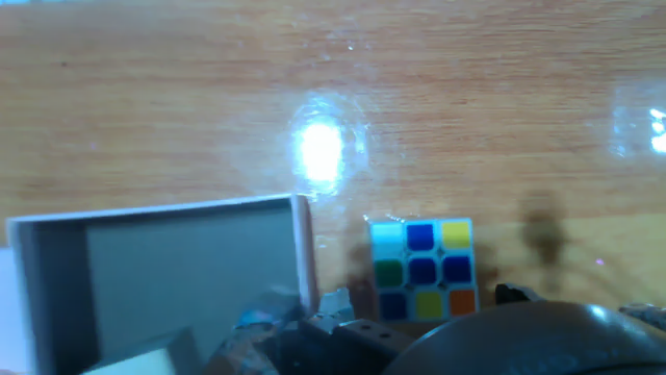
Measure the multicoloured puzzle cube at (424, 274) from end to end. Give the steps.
True span ≈ 5.5 cm
Edge pixels: (420, 221), (429, 321)
Apparent span = √((429 - 420)² + (321 - 221)²) = 100 px
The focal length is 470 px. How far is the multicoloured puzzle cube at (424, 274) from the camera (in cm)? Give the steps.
Depth = focal length · true span / apparent span = 470 · 5.5 / 100 = 25.9 cm
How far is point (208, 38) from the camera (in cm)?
31.1
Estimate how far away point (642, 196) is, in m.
0.314
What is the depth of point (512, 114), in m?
0.312
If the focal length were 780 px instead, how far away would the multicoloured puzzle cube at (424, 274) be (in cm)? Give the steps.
Depth = focal length · true span / apparent span = 780 · 5.5 / 100 = 42.9 cm
